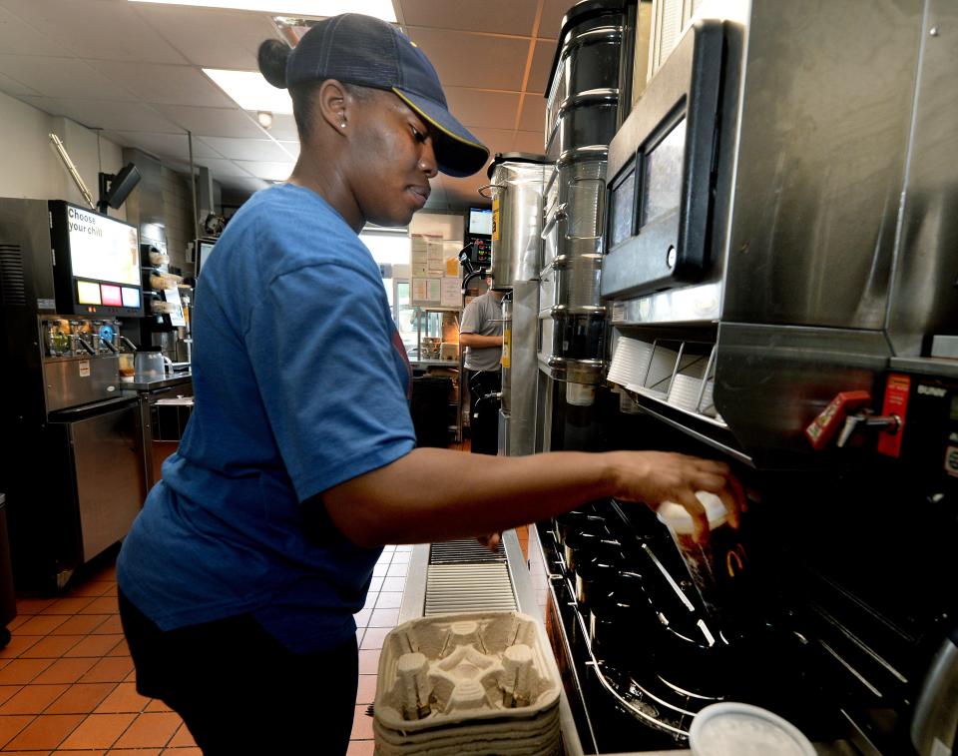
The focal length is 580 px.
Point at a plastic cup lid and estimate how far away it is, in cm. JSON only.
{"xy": [685, 517], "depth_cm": 68.2}
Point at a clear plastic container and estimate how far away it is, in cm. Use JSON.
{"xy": [712, 554], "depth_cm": 83.0}
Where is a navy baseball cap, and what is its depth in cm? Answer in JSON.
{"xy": [388, 73], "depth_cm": 68.6}
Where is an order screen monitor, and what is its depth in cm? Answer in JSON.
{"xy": [94, 263], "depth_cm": 236.1}
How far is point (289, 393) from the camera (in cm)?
55.7
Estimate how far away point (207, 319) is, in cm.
64.9
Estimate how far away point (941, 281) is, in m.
0.599
